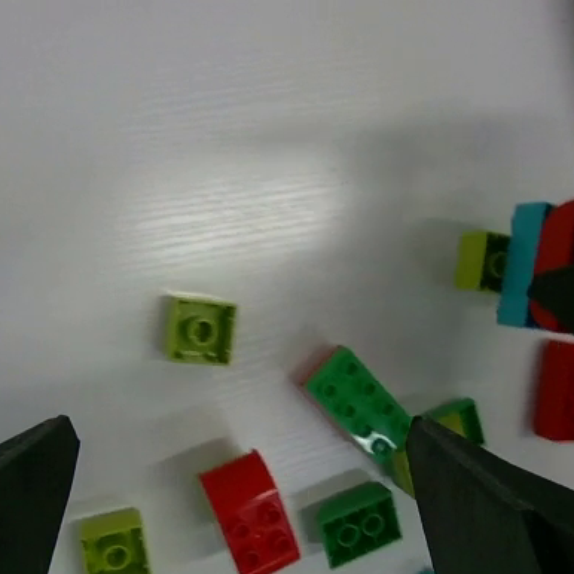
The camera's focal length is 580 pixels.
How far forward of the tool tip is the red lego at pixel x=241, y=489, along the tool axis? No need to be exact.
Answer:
2 inches.
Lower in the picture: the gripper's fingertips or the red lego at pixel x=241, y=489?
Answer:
The red lego at pixel x=241, y=489.
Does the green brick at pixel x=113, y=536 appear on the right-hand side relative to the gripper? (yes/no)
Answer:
No.
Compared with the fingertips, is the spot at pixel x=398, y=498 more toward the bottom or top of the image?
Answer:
Bottom.
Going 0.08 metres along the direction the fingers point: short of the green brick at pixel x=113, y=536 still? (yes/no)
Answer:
No.
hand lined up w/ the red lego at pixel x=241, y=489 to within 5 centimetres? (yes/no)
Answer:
No.
